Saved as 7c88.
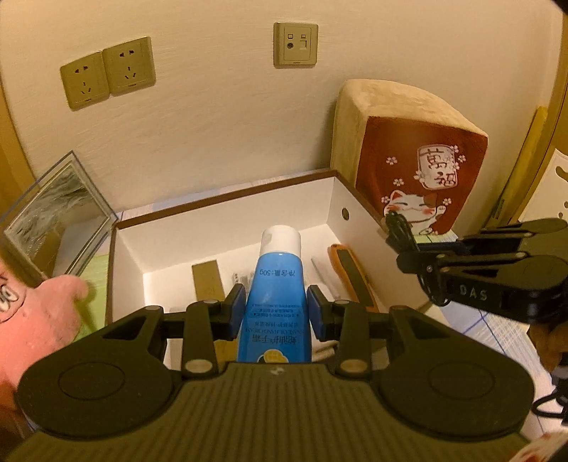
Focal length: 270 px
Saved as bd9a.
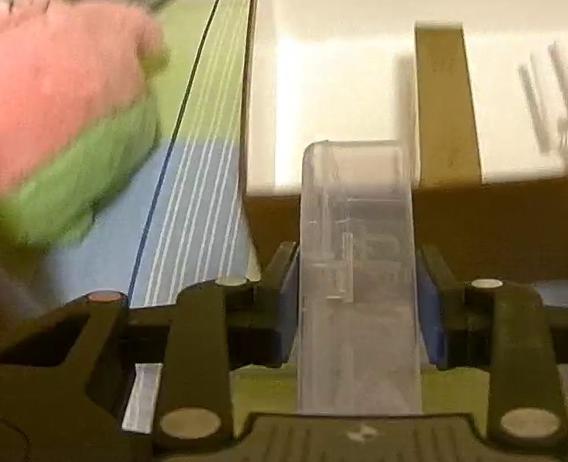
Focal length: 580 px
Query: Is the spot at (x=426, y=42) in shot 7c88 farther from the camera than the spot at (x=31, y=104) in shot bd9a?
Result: yes
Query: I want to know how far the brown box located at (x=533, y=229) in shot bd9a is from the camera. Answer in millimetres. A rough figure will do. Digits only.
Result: 265
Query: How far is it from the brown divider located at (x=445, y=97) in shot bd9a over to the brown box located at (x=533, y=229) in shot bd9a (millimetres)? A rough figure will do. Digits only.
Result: 113
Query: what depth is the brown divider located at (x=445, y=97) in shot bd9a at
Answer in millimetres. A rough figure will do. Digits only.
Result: 338
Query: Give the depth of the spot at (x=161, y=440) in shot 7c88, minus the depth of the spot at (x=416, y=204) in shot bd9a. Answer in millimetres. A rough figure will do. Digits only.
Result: -208
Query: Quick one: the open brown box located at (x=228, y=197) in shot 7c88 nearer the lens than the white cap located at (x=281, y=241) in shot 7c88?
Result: no
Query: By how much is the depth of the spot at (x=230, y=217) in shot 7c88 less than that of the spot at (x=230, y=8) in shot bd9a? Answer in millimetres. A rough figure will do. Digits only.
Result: 123
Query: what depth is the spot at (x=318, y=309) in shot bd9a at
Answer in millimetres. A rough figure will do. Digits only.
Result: 131
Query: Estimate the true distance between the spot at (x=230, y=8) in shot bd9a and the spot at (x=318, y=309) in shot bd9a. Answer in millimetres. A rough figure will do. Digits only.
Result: 434
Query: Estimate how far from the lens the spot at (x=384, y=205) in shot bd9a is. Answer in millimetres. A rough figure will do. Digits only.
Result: 142
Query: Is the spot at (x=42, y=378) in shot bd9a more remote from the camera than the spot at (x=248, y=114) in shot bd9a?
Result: no
